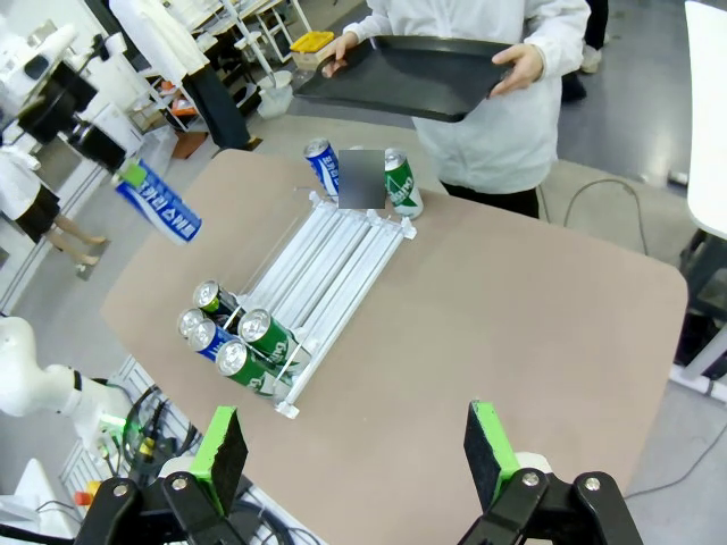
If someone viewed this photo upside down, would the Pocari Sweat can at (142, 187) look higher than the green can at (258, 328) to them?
no
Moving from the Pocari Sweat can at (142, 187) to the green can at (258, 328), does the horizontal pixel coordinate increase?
yes
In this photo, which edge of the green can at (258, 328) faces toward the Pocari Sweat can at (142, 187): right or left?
left
